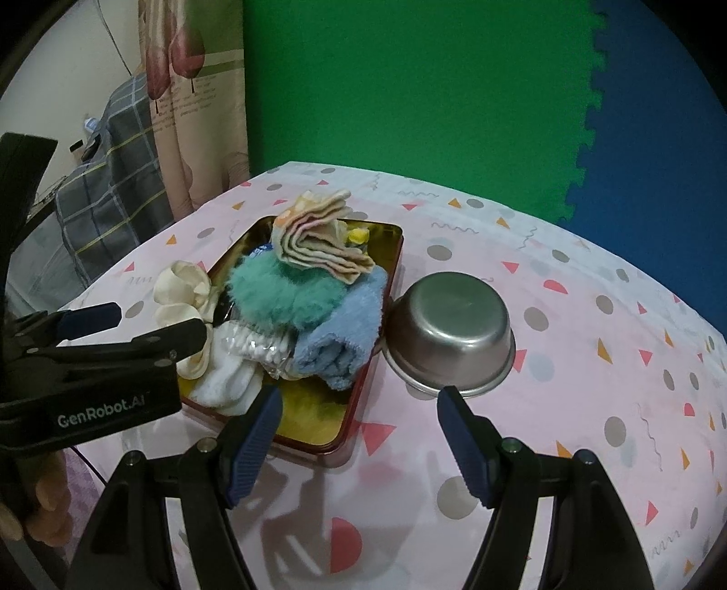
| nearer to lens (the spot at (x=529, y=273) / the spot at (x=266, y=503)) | the spot at (x=266, y=503) |
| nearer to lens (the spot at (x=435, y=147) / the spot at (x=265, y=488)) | the spot at (x=265, y=488) |
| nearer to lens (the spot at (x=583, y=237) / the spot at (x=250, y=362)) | the spot at (x=250, y=362) |
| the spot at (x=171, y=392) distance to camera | 78 millimeters |
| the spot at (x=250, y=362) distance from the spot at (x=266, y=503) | 108 millimeters |
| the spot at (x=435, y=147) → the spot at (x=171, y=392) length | 539 millimeters |
